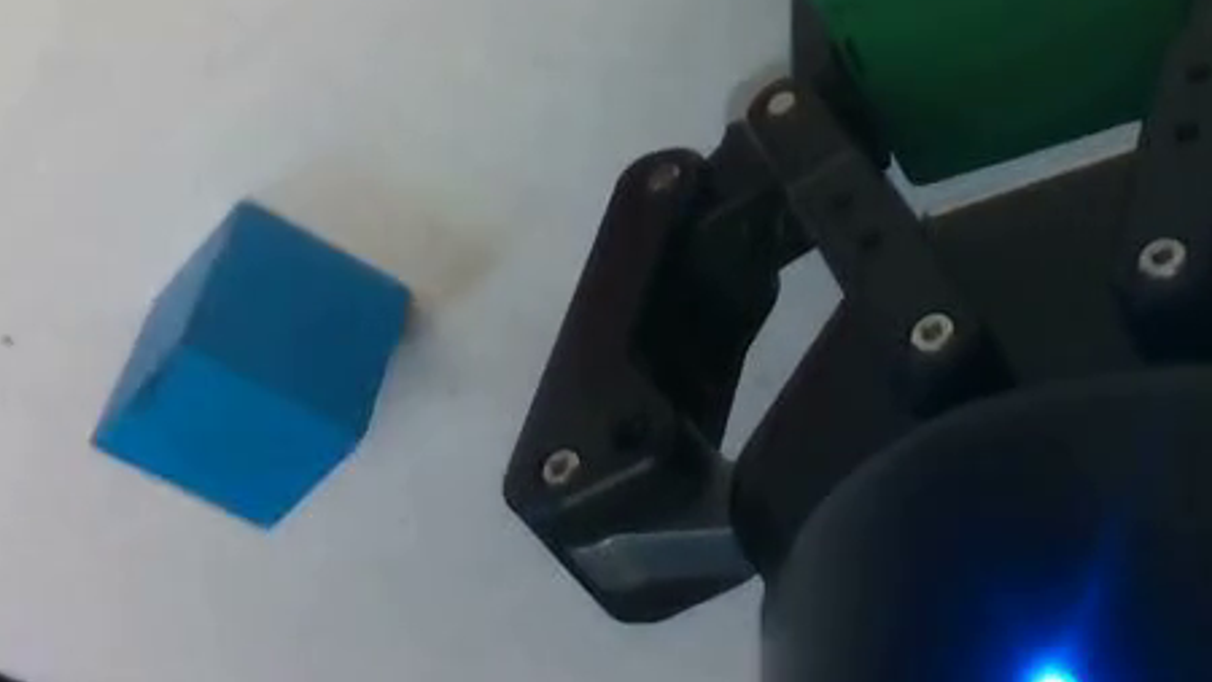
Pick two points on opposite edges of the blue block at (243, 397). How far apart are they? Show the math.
Physical size ≈ 6.8 cm
Edge pixels: (197, 497), (319, 239)
Size in pixels = √((319 − 197)² + (497 − 239)²) = 285 px
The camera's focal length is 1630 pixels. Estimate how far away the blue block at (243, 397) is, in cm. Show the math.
Depth = focal length × physical size ÷ size in pixels = 1630 × 6.8 ÷ 285 = 38.9 cm
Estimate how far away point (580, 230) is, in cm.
40.5
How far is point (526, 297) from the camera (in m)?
0.42
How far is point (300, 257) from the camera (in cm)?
40.5
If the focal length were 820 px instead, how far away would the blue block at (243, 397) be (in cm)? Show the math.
Depth = focal length × physical size ÷ size in pixels = 820 × 6.8 ÷ 285 = 19.6 cm
